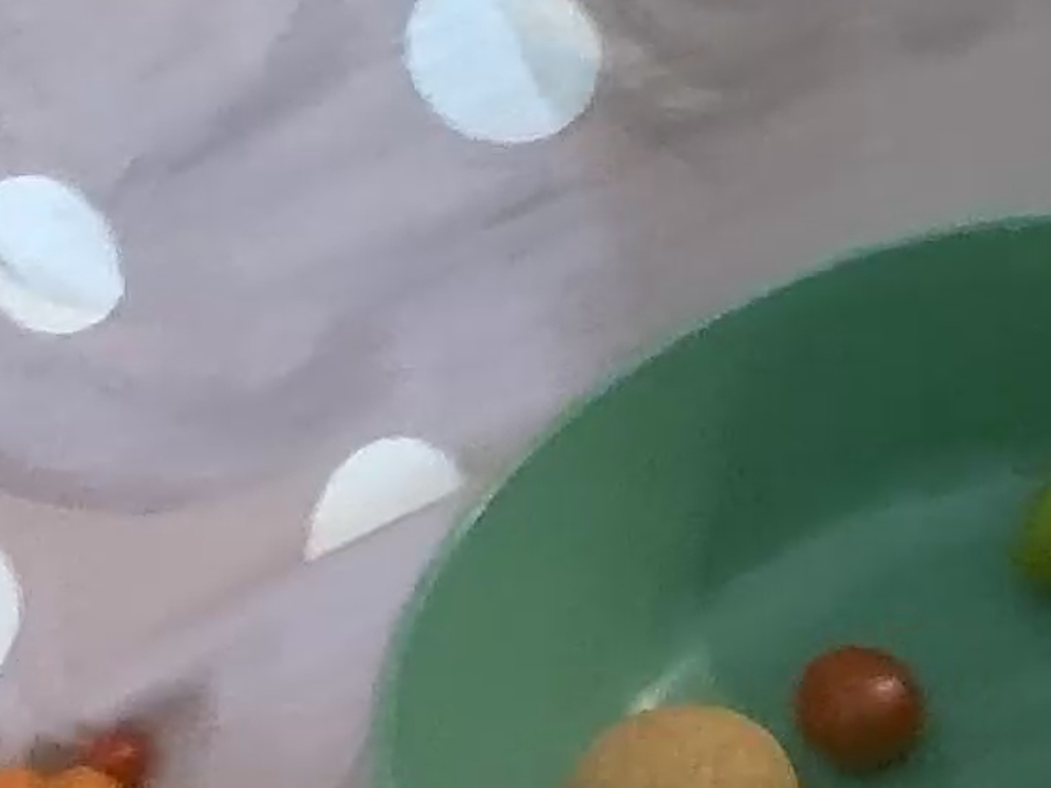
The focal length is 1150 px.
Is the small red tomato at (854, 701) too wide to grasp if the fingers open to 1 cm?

yes

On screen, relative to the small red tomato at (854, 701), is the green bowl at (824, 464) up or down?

up

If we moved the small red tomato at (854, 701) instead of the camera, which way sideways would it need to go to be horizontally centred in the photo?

left

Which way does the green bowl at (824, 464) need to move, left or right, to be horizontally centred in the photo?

left

